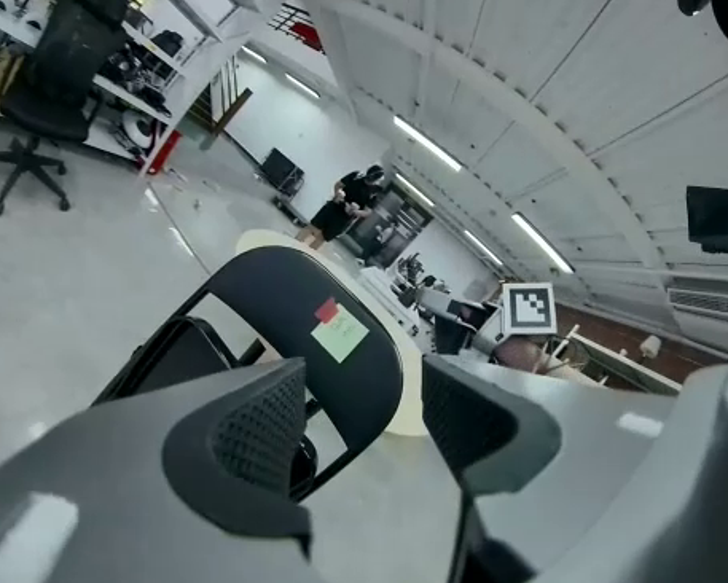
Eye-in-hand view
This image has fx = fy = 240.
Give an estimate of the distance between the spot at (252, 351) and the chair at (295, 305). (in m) 0.9
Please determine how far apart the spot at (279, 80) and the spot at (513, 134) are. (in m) 5.4
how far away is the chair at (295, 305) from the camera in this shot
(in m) 0.5
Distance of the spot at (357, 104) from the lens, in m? 3.8
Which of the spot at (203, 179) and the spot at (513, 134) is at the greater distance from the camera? spot at (203, 179)
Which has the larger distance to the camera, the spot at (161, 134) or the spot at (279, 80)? spot at (279, 80)
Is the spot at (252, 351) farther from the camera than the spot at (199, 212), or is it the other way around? spot at (199, 212)
